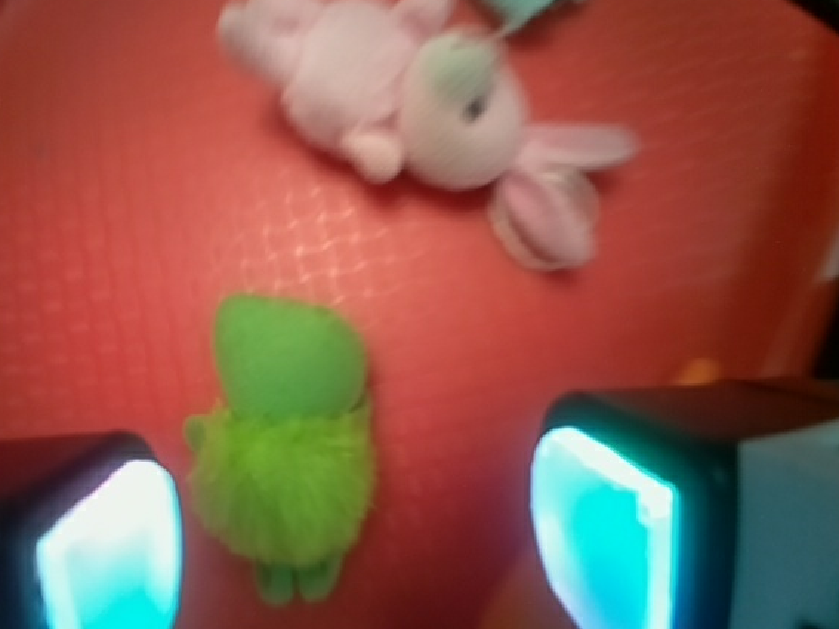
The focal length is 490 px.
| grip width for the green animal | 1.6 inches. |
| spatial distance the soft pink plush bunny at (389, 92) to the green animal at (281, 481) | 3.6 inches. |
